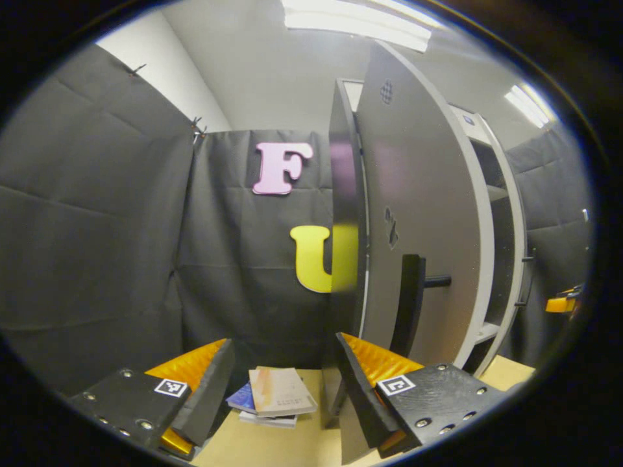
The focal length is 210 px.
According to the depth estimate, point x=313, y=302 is 855 mm from the camera.
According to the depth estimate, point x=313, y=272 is 876 mm from the camera.
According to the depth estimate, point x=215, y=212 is 864 mm from the camera.
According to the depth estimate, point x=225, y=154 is 942 mm from the camera.
